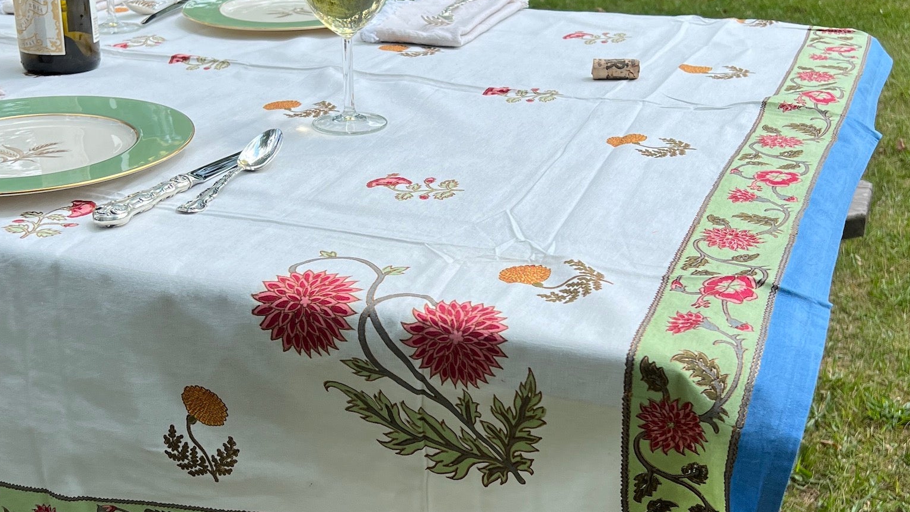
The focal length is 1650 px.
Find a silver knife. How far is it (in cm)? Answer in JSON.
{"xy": [158, 193], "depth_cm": 125.6}
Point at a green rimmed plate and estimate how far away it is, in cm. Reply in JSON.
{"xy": [255, 9], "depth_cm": 179.2}
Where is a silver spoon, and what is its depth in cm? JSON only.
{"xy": [242, 164], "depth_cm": 131.2}
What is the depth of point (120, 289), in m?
1.171
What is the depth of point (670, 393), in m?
1.078
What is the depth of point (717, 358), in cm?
108.8
